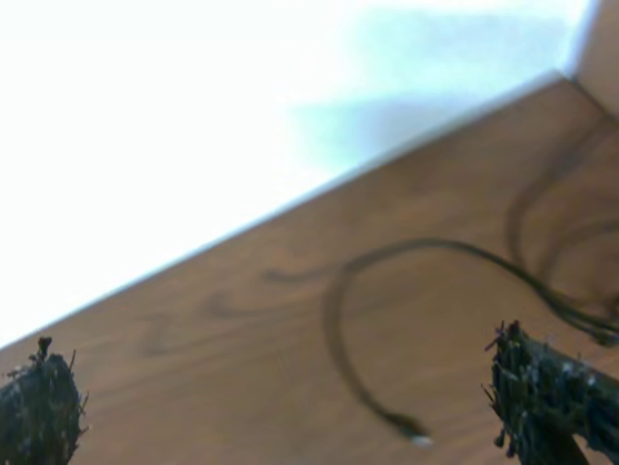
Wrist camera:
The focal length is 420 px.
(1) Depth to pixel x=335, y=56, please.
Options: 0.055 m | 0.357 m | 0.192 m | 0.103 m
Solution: 0.357 m
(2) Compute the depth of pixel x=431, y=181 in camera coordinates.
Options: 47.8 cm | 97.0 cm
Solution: 47.8 cm
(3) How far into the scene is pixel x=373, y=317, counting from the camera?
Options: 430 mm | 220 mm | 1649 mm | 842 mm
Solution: 430 mm
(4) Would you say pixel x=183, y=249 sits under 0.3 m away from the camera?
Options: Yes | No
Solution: No
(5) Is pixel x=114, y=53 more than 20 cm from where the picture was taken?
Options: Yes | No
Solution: Yes
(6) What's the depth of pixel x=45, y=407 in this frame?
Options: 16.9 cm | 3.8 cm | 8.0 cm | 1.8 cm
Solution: 8.0 cm
